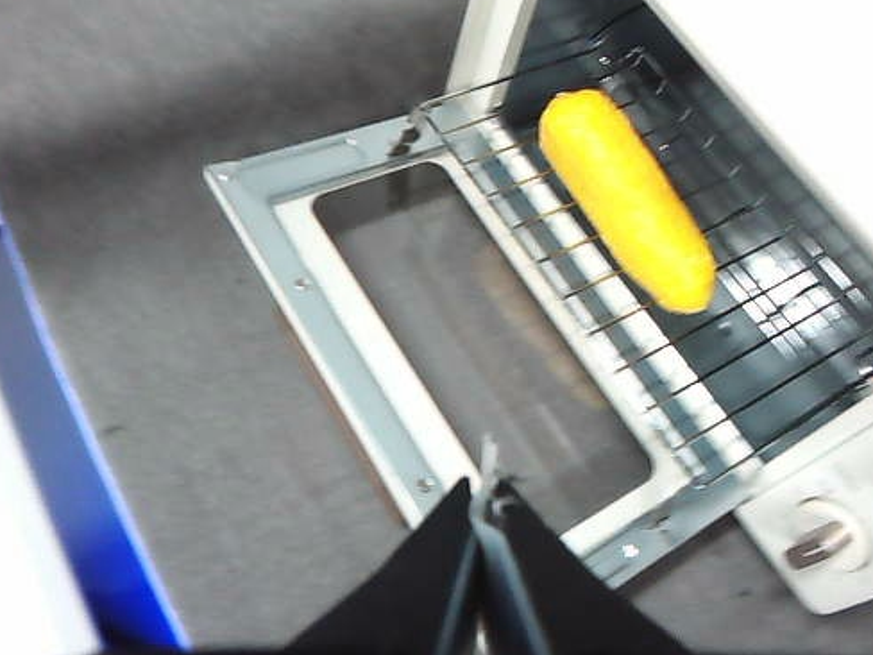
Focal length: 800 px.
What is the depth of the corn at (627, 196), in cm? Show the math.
Actual size: about 13.4 cm
Endpoints: (558, 94), (702, 308)
Size in pixels = sqrt((702 - 558)^2 + (308 - 94)^2) = 258 px
Distance = focal length * actual size / size in pixels = 800 * 13.4 / 258 = 41.6 cm
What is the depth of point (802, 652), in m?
0.427
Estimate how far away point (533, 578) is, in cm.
9.4
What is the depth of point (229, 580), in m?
0.374
